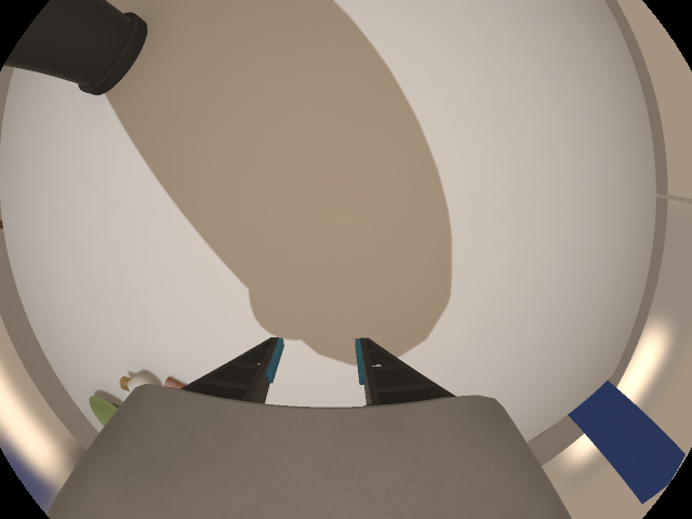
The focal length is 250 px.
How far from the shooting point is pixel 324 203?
16.3 centimetres

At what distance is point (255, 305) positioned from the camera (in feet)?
0.587

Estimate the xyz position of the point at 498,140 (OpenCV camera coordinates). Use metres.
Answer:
(0.127, -0.099, 0.159)

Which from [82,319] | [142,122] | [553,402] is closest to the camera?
[142,122]

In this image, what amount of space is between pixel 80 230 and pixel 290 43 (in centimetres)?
26.6

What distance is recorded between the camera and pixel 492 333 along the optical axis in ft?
0.685

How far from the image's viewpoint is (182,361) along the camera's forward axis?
0.189 metres

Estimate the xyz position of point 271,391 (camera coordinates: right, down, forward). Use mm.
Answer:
(-71, 127, 204)

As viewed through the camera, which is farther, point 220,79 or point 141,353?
point 141,353

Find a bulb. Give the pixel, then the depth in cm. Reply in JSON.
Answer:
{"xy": [135, 382], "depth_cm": 16.7}

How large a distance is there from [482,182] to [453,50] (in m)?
0.116

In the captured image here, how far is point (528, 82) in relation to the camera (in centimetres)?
14.3

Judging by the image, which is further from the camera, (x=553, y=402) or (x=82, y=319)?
(x=553, y=402)

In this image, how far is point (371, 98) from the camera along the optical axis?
14.5cm

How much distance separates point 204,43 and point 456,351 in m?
0.354

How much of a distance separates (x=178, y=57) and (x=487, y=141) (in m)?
0.262

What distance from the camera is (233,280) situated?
0.565 ft

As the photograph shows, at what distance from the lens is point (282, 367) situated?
0.646 ft
